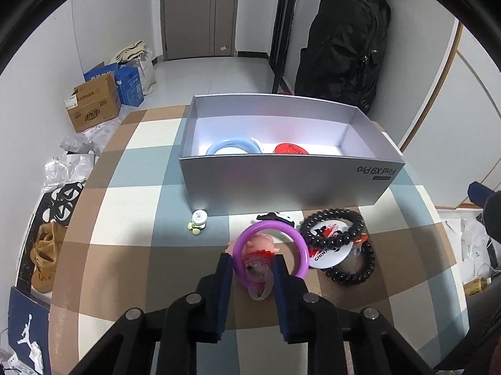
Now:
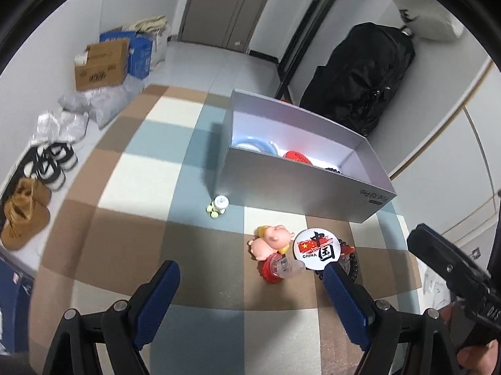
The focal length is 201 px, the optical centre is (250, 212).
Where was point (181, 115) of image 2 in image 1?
[159, 136]
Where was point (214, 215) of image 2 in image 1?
[195, 231]
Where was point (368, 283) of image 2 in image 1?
[389, 274]
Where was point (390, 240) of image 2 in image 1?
[412, 217]
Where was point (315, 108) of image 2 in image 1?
[308, 91]
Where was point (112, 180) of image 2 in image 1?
[100, 216]
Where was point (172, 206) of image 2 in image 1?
[155, 231]
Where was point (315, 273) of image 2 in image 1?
[321, 272]
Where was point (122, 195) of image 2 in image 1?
[110, 229]
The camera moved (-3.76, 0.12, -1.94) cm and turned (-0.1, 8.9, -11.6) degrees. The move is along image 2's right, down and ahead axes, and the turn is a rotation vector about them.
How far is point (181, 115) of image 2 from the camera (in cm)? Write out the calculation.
Same point in image 1: (159, 136)
Lens distortion: too large to triangulate
Depth: about 21.8 cm
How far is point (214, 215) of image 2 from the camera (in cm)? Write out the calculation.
Same point in image 1: (195, 231)
Lens distortion: small
With the camera's turn undone = (195, 231) rotated by (0.1, -8.9, 11.6) degrees = (157, 216)
Parallax in x = 157 - 214 = -57 px
Pixels from centre = 157 - 250 = -93 px
Depth = (focal length * move right - pixels from centre * move ahead) / parallax = (201 * (-3.76) - (-93) * (-1.94)) / (-57) = (-755.76 - 180.42) / (-57) = -936.18 / (-57) = 16.4 cm
